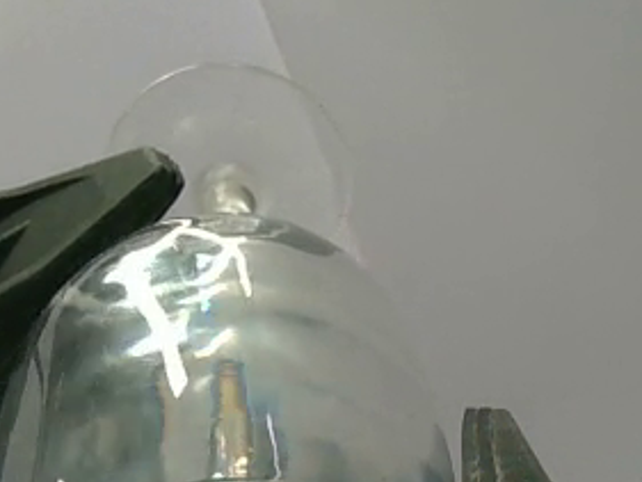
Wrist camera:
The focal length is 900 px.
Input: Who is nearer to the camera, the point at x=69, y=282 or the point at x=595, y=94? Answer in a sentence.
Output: The point at x=69, y=282 is closest.
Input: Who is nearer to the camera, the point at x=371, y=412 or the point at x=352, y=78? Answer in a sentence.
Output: The point at x=371, y=412 is closest.
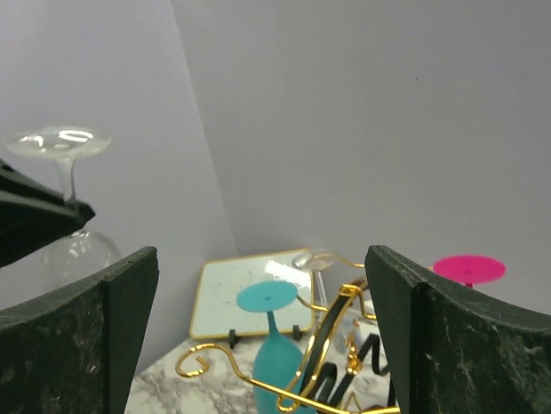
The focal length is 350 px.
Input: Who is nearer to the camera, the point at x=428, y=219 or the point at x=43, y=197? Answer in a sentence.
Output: The point at x=43, y=197 is closest.
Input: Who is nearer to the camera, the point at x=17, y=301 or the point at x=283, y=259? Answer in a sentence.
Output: The point at x=17, y=301 is closest.
